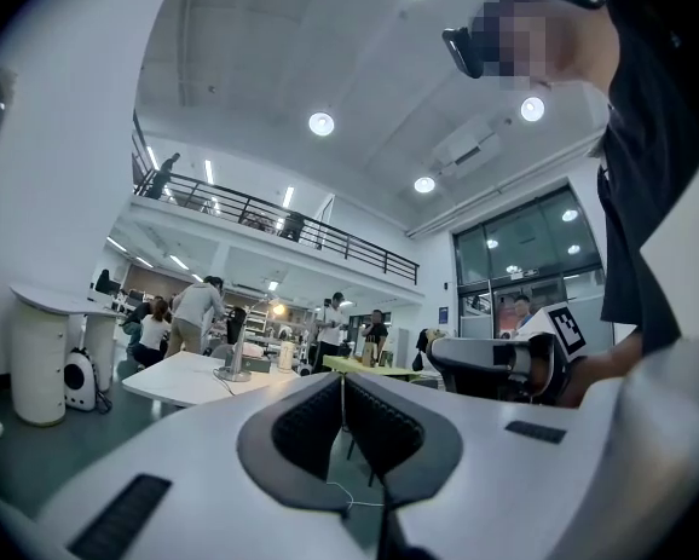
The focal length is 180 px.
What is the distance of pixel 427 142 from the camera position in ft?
12.447

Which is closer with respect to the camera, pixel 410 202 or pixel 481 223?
pixel 481 223

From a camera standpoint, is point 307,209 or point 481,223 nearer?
point 481,223

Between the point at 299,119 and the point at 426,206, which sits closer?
the point at 299,119

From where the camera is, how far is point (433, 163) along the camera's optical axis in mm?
4279

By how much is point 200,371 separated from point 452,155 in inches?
200.74

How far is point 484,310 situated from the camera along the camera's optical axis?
3.897 m

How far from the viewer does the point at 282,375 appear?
909mm

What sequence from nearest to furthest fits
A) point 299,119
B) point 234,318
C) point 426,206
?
point 234,318
point 299,119
point 426,206

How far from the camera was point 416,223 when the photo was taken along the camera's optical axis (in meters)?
6.009

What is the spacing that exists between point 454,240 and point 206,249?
6699mm

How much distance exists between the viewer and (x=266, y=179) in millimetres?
5241

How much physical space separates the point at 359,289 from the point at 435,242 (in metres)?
2.897

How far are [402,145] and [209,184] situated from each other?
15.500ft

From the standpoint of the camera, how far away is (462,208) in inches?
174.43

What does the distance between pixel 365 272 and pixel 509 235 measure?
12.443 ft

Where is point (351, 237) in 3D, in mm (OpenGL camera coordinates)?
(51, 1116, -4738)

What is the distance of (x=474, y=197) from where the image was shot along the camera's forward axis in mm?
4020

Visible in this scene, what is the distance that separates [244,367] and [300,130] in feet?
17.697

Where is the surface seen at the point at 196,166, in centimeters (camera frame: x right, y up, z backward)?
(-502.2, 384.5, -438.8)

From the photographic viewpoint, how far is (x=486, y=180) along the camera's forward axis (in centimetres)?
376.9

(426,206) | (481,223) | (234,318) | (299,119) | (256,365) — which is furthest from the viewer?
(426,206)

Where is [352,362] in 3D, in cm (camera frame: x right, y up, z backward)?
(4.2, -101.6, -213.1)
